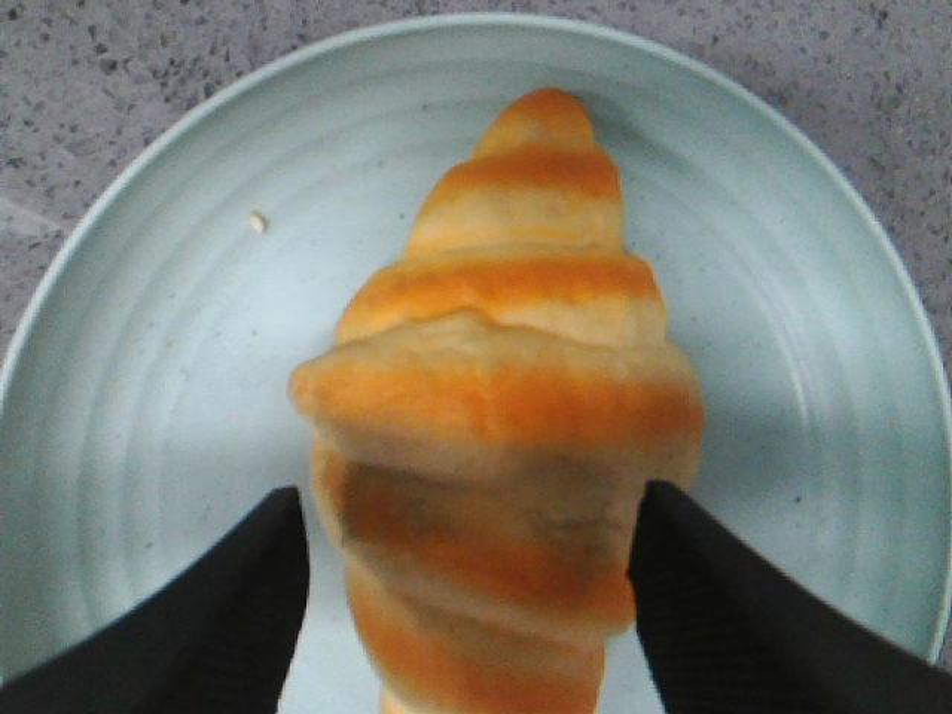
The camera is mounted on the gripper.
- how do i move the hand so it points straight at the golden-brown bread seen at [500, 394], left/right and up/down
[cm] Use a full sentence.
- Relative to where the gripper currently aims, the golden-brown bread seen at [500, 394] lies 0.3 centimeters right and 1.8 centimeters up.
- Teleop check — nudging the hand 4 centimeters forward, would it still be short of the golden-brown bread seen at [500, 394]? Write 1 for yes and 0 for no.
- 0
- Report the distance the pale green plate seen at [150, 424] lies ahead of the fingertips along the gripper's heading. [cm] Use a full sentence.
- The forward offset of the pale green plate seen at [150, 424] from the gripper's fingertips along the gripper's axis is 4.4 centimeters.
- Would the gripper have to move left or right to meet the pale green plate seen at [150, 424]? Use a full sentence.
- To reach the pale green plate seen at [150, 424], the hand has to go left.
